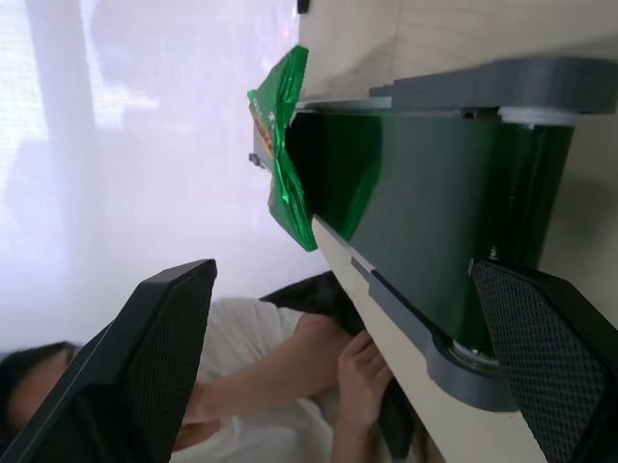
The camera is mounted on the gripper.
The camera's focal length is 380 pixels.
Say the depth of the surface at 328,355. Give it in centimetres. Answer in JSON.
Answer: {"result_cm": 67.8}
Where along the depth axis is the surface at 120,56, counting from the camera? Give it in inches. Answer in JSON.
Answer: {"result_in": 32.7}
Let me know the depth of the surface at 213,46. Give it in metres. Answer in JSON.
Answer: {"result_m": 0.875}
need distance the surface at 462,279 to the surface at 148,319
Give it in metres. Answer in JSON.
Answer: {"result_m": 0.086}
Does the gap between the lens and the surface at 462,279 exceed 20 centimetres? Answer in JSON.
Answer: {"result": false}
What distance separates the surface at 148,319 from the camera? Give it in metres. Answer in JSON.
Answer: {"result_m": 0.067}
